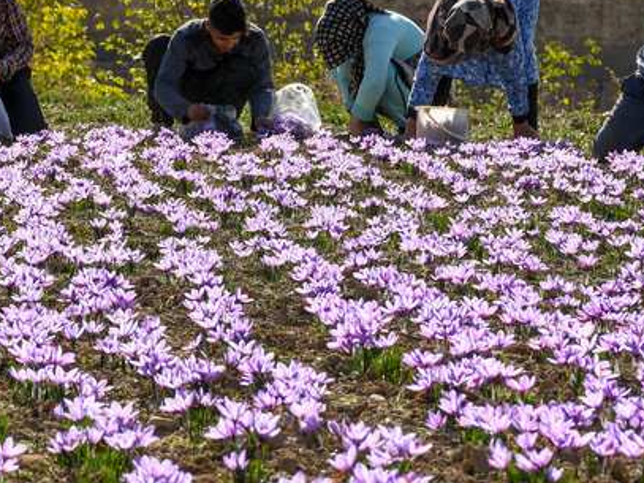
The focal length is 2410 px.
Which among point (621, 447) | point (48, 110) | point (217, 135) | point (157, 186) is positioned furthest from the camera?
point (48, 110)

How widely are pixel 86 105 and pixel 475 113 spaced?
20.1 feet

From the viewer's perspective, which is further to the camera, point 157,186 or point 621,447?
point 157,186

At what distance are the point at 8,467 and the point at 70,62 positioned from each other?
4011 centimetres

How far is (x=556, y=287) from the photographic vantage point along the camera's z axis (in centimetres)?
1323

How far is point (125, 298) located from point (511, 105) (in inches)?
496

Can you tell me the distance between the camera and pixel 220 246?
614 inches

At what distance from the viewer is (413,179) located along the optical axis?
66.8 feet

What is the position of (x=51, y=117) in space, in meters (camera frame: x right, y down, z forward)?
(-3.47, -1.58, 30.96)

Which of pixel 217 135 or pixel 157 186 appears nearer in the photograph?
pixel 157 186

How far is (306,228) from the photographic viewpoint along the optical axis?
1598 cm

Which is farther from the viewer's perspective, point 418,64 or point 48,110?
point 48,110

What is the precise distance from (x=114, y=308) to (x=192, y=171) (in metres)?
8.34

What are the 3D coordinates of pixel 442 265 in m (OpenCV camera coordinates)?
(0.72, 0.14, 14.39)

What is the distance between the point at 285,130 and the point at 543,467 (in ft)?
52.4

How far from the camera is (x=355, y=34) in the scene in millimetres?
24767

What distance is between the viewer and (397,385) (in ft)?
34.7

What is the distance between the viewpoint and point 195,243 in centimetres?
1531

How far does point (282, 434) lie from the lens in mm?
9205

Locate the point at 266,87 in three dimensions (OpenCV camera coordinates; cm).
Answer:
(-57, -158, 2479)

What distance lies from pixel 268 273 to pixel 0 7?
10.0 m

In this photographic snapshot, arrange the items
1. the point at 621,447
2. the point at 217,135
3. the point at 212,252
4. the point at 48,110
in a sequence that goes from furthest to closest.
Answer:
the point at 48,110, the point at 217,135, the point at 212,252, the point at 621,447

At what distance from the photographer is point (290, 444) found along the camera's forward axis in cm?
913
